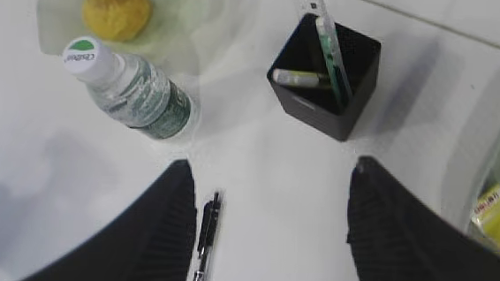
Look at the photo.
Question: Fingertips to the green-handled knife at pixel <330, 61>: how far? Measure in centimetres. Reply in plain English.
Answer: The green-handled knife at pixel <330, 61> sits 28.0 cm from the gripper's fingertips.

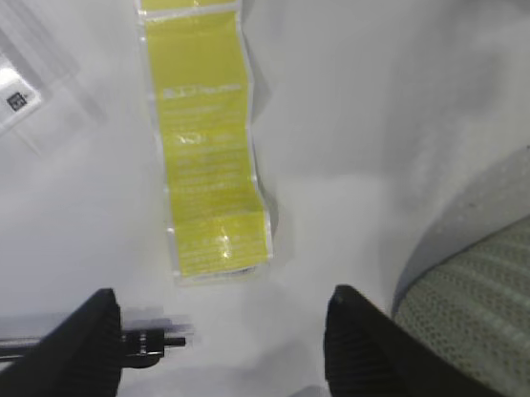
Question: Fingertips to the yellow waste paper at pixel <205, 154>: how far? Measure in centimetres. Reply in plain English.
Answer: The yellow waste paper at pixel <205, 154> sits 7.8 cm from the gripper's fingertips.

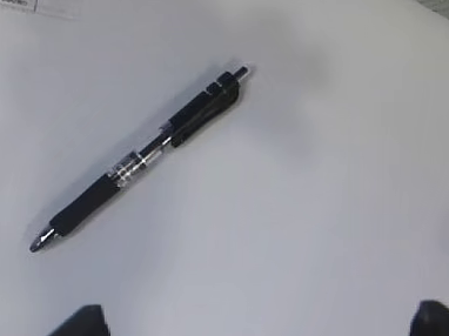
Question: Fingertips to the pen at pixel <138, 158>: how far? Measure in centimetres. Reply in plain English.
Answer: The pen at pixel <138, 158> sits 19.9 cm from the gripper's fingertips.

